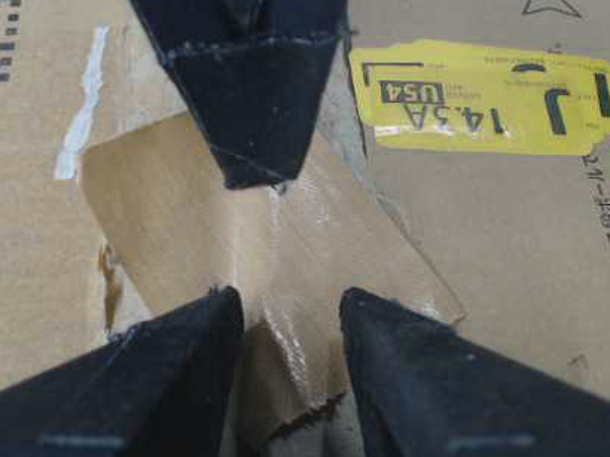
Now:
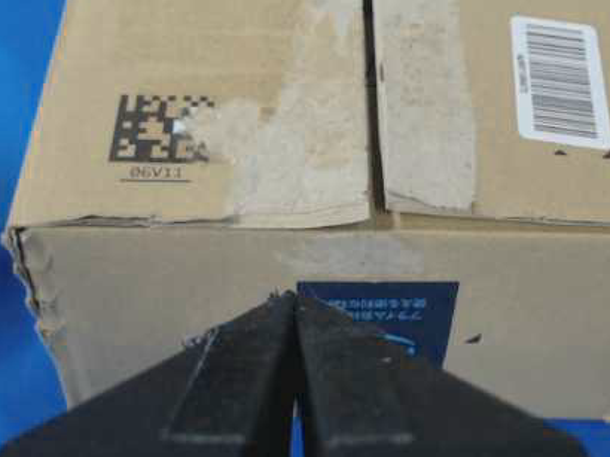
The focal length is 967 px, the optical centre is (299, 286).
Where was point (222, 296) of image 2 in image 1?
out of view
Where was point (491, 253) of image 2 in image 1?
out of view
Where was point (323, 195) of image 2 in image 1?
out of view
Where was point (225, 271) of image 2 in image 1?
out of view
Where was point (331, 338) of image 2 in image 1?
on the gripper
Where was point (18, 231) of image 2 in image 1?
out of view
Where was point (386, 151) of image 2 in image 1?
out of view
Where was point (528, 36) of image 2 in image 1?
out of view
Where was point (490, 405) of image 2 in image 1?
on the gripper
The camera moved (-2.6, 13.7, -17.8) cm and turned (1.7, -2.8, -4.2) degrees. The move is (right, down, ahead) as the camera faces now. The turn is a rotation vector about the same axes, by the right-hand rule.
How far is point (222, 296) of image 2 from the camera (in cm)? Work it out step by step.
Match in image 1: out of view, so can't triangulate
Depth by eye ≈ 29.4 cm
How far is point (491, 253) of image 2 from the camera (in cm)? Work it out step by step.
Match in image 1: out of view, so can't triangulate
Depth by eye ≈ 27.9 cm
